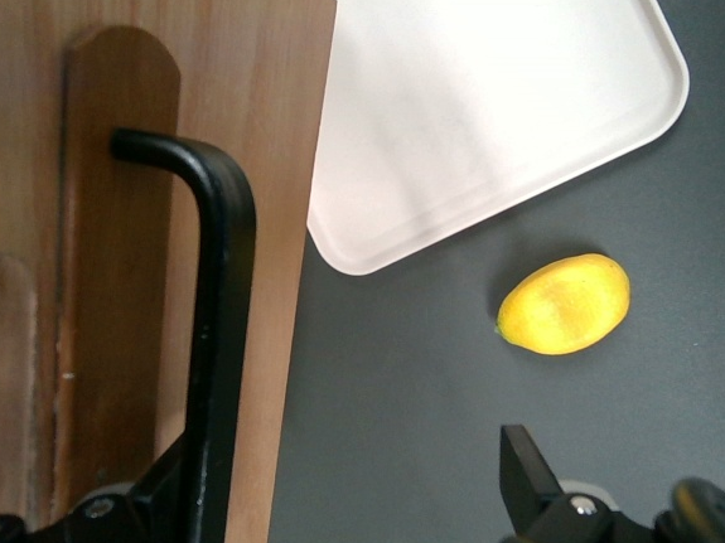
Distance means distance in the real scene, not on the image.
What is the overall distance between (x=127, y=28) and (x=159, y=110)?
0.78 inches

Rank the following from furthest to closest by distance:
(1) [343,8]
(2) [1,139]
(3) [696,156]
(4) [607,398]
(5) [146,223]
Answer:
(1) [343,8] → (4) [607,398] → (3) [696,156] → (5) [146,223] → (2) [1,139]

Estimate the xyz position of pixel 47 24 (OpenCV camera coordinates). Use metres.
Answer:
(-0.064, -0.051, 0.101)

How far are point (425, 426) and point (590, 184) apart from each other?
0.707 ft

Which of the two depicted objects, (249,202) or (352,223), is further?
(352,223)

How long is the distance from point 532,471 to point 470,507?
0.30m

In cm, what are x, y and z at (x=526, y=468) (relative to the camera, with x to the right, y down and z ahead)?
(3.8, 4.6, 11.1)

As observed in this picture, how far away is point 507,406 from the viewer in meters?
0.35

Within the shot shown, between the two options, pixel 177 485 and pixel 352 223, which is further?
pixel 352 223

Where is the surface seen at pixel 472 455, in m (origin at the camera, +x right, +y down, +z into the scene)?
(0.084, 0.141, 0.368)

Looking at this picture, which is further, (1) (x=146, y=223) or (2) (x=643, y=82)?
(2) (x=643, y=82)

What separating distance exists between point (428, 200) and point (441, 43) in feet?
0.35

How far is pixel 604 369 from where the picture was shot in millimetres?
323

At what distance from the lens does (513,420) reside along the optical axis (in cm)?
35.2

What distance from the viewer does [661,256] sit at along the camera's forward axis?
0.982ft

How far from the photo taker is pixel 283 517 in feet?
1.46

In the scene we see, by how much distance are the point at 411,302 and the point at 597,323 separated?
0.432 ft

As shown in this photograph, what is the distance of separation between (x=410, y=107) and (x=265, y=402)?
235 millimetres

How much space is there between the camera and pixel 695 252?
0.959 feet

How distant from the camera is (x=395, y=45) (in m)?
0.34

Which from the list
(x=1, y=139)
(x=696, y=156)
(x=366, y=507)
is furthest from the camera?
(x=366, y=507)

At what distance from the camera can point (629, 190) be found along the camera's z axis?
30.0 cm

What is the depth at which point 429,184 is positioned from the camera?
0.34 metres
